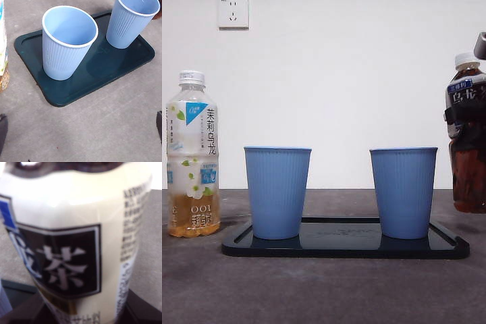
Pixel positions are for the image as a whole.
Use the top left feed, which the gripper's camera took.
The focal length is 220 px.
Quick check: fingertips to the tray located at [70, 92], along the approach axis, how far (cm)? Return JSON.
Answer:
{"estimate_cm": 23.0}
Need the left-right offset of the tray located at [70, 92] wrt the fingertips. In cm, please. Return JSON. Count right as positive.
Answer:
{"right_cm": -2.3}
